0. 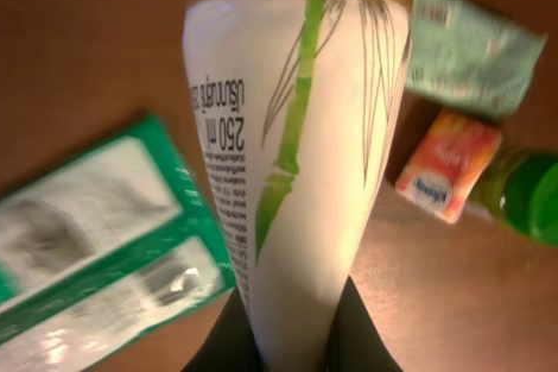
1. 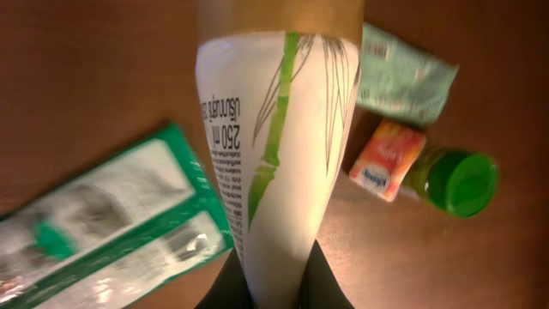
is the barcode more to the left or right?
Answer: Left.
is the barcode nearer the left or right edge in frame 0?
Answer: Left.
